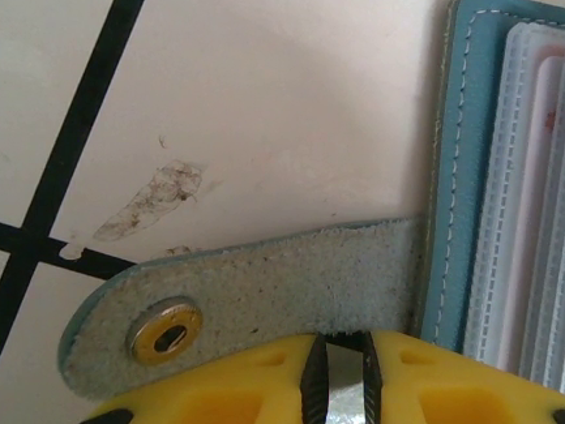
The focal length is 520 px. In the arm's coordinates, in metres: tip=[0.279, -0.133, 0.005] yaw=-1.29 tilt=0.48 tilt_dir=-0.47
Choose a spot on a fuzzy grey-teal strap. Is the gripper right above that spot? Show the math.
Fuzzy grey-teal strap: pixel (273, 287)
Spot straight below the gripper: (343, 354)
Offset right in the picture ≈ -0.014 m
Offset up in the picture ≈ 0.014 m
Picture right, in the arm's axes = (cos(yaw), sin(yaw)) = (cos(-1.29), sin(-1.29)) = (0.277, -0.961)
Picture up, in the arm's axes = (-sin(yaw), cos(yaw)) = (0.961, 0.277)
Move = offset right × picture right + offset up × picture up = -0.014 × (0.277, -0.961) + 0.014 × (0.961, 0.277) = (0.010, 0.017) m
New position = tip + move = (0.279, -0.133) + (0.010, 0.017) = (0.289, -0.116) m
Length of the move = √(0.010² + 0.017²) = 0.01972 m
Lined up (within 0.02 m)? 0.01972 < 0.02, so yes
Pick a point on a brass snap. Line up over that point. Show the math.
Brass snap: pixel (166, 330)
Spot straight below the gripper: (343, 354)
Offset right in the picture ≈ -0.030 m
Offset up in the picture ≈ 0.010 m
Picture right, in the arm's axes = (cos(yaw), sin(yaw)) = (cos(-1.29), sin(-1.29)) = (0.277, -0.961)
Picture up, in the arm's axes = (-sin(yaw), cos(yaw)) = (0.961, 0.277)
Move = offset right × picture right + offset up × picture up = -0.030 × (0.277, -0.961) + 0.010 × (0.961, 0.277) = (0.001, 0.032) m
New position = tip + move = (0.279, -0.133) + (0.001, 0.032) = (0.280, -0.101) m
Length of the move = √(0.001² + 0.032²) = 0.032 m
Lined up already (within 0.02 m)? 0.032 ≥ 0.02, so no
